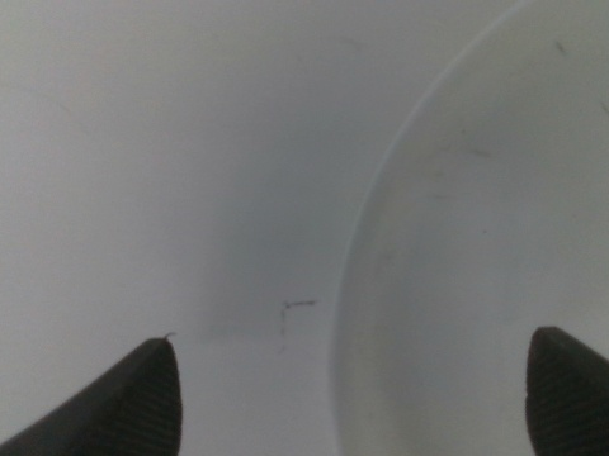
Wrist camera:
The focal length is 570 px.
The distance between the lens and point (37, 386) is 14.7 centimetres.
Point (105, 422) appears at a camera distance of 8.7 centimetres.
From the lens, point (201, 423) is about 14.8 centimetres away.
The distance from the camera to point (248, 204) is 14.8 centimetres.
